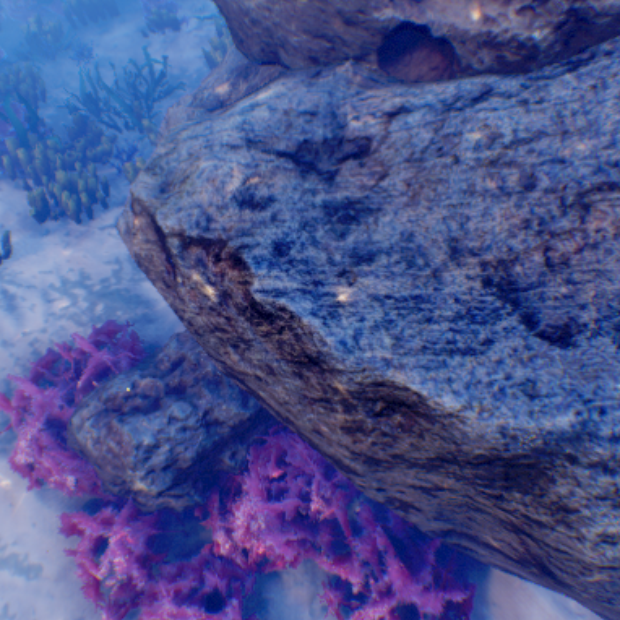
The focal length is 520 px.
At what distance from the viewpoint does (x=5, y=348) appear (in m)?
6.70

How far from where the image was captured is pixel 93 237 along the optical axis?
7.99 m

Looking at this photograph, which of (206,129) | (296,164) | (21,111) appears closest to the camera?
(296,164)

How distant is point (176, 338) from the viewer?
221 inches

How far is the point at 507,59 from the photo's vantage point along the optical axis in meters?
4.13

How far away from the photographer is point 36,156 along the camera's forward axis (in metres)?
8.36

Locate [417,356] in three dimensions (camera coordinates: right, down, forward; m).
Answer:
(0.64, 0.28, 3.27)

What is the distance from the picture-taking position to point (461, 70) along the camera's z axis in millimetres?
4348

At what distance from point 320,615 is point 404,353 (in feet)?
11.5

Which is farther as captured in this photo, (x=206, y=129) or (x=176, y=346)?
(x=176, y=346)

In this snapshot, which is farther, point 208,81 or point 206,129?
point 208,81

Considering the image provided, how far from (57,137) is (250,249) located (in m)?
7.09

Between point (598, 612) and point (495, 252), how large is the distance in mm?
3888

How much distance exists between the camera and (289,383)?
3.87 metres

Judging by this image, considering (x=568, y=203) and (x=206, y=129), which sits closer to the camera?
(x=568, y=203)

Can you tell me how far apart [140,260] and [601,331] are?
3.59m

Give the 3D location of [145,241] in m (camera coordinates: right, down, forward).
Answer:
(-1.43, -0.60, 4.33)

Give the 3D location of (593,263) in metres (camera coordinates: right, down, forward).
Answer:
(1.79, -0.30, 3.54)

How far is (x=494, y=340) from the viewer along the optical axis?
11.0 feet

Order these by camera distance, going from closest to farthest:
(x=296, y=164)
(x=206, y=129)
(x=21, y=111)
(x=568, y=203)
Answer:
1. (x=568, y=203)
2. (x=296, y=164)
3. (x=206, y=129)
4. (x=21, y=111)

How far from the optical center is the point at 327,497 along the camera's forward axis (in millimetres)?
5534

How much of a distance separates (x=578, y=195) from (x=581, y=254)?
404mm

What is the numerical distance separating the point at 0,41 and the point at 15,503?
10664 mm
